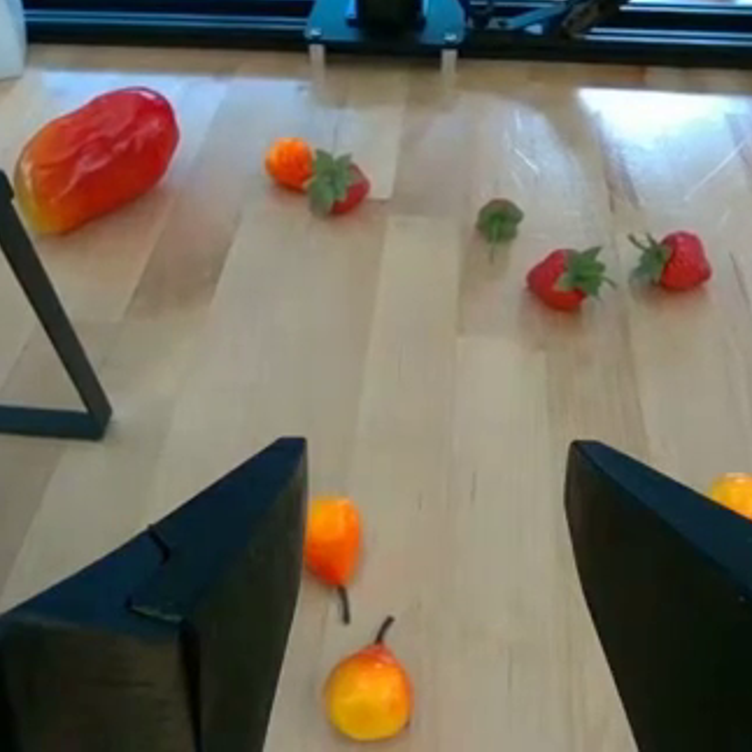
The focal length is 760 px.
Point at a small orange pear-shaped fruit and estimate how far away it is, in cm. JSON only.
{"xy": [366, 692], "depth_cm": 26.6}
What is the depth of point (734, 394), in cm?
38.2
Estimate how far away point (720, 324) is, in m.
0.415
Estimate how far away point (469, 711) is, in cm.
28.4
